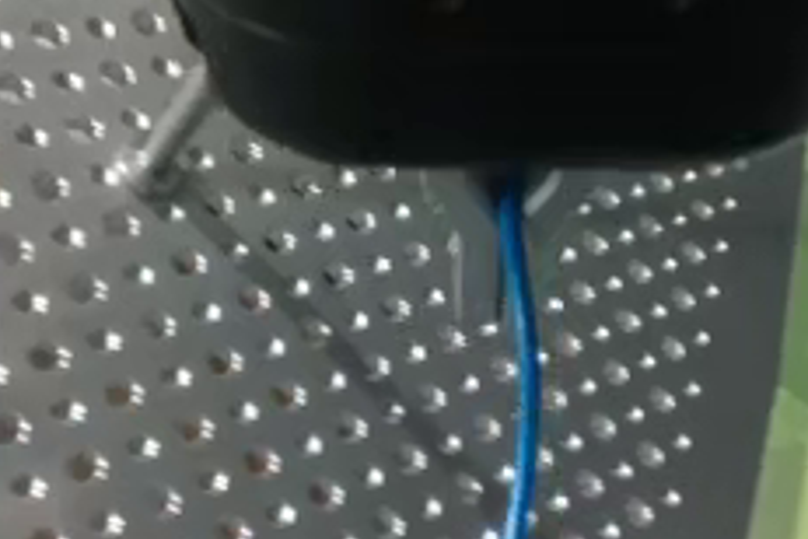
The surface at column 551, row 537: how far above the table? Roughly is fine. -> Approx. 0cm
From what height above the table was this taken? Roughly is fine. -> Approx. 27cm
